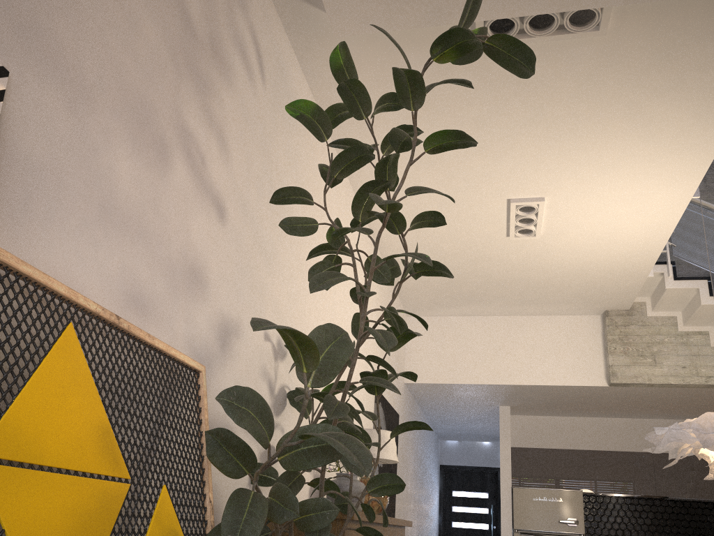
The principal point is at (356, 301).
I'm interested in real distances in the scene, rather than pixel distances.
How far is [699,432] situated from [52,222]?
12.3 ft

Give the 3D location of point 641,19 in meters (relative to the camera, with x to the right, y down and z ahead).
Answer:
(1.41, -1.40, 3.06)

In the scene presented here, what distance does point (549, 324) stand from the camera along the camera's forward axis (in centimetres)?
711

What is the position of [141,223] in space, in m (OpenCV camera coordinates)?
(-0.67, -0.25, 1.93)

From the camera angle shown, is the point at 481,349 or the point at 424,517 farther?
the point at 424,517

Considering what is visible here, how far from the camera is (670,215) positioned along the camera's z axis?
15.8ft

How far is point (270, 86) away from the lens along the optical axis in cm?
306

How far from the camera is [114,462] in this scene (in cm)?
153

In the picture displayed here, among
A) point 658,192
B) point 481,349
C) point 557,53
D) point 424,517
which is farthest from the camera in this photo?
point 424,517

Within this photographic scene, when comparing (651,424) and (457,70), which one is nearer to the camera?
(457,70)

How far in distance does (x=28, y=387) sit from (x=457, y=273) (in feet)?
17.0

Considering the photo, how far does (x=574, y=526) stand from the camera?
7362mm

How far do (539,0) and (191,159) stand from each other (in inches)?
70.0

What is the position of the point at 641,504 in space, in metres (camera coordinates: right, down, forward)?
(3.65, 2.60, 7.93)

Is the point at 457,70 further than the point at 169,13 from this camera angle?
Yes

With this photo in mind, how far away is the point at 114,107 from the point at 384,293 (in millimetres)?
4386

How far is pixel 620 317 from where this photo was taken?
6.78m

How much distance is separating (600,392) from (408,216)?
3486mm

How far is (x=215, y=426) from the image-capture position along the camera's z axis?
2419 millimetres

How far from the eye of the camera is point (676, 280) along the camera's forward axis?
19.5 feet

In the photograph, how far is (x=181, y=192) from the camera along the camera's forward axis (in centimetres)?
218

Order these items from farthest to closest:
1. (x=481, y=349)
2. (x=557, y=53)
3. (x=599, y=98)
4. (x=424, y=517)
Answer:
(x=424, y=517), (x=481, y=349), (x=599, y=98), (x=557, y=53)

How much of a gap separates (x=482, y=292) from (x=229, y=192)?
4456mm
